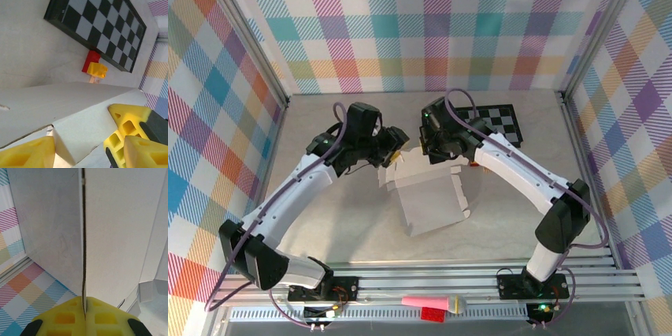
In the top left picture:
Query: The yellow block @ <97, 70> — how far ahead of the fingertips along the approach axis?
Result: 12.0 inches
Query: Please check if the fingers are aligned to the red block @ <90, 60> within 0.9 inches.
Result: No
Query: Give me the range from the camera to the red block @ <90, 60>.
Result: 16.6 inches
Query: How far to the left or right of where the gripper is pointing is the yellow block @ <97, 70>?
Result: Right 1.0 inches
